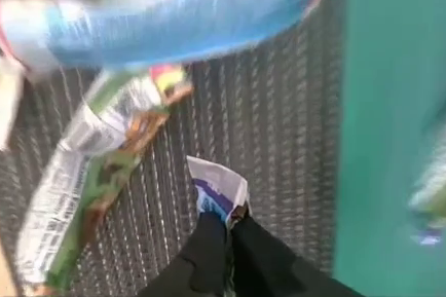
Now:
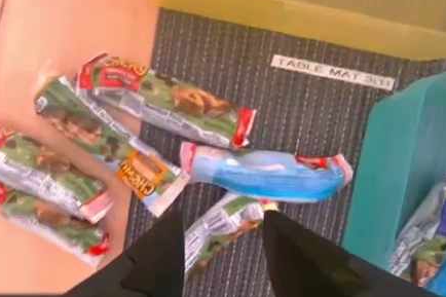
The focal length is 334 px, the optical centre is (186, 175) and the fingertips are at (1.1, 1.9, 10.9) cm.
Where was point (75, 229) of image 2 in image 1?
out of view
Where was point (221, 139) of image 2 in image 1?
out of view
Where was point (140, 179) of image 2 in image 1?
out of view
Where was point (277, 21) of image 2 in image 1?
out of view
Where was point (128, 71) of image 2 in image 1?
out of view
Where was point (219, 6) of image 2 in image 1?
out of view
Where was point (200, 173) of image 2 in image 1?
[30, 50]
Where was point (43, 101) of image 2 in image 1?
out of view
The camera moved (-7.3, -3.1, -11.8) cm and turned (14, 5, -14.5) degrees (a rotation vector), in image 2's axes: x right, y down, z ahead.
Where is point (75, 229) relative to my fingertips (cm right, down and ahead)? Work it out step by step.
Same point in image 1: out of view, so can't triangulate
Depth by eye ≈ 24.8 cm
Right of the camera = (x - centre x) × depth / focal length = (75 - 186) × 24.8 / 334 = -8.2 cm
Down from the camera = (y - centre y) × depth / focal length = (229 - 175) × 24.8 / 334 = 4.0 cm
Offset = (right, down, depth) - fingertips = (-8.2, 4.0, 24.8) - (1.1, 1.9, 10.9) = (-9.3, 2.1, 13.9) cm
Between the fingers? no
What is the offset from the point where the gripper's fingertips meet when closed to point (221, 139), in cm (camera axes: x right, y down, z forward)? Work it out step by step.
Same point in image 1: out of view, so can't triangulate
Depth by eye ≈ 24.3 cm
Right of the camera = (x - centre x) × depth / focal length = (221 - 186) × 24.3 / 334 = 2.5 cm
Down from the camera = (y - centre y) × depth / focal length = (139 - 175) × 24.3 / 334 = -2.6 cm
Offset = (right, down, depth) - fingertips = (2.5, -2.6, 24.3) - (1.1, 1.9, 10.9) = (1.4, -4.5, 13.4) cm
Between the fingers? no
